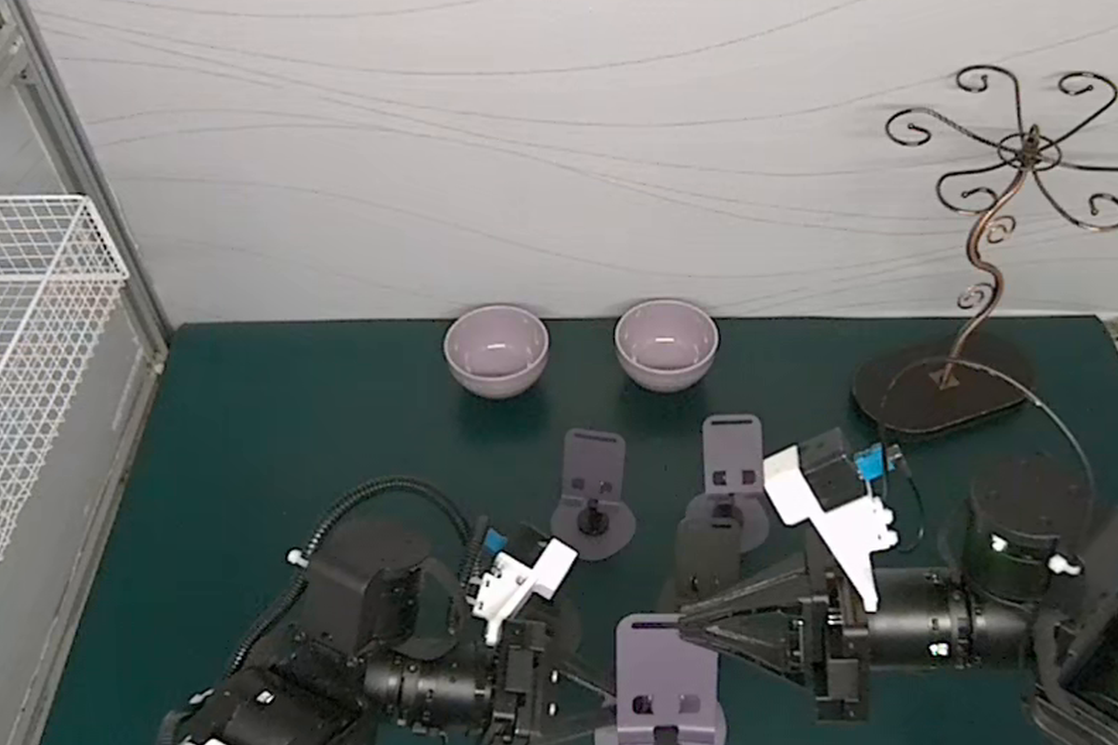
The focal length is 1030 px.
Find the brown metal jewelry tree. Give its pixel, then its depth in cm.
(909, 390), 116.9 cm
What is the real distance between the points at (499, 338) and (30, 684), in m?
0.584
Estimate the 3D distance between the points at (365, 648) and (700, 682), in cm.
19.6
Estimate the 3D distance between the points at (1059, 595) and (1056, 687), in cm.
4.9
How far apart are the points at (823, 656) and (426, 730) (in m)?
0.250
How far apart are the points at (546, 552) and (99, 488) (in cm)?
69.1
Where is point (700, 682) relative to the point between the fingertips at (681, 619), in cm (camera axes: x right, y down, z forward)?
1.2, 3.9, 1.2
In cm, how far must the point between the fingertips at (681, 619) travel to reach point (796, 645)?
6.6
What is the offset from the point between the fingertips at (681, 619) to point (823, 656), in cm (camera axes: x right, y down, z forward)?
7.6, 1.5, -2.7
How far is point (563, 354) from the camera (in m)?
1.159
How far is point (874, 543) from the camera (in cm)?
55.6
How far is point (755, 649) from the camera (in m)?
0.587
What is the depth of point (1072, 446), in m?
0.453
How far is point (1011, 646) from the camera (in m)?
0.547
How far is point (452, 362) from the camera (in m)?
1.135
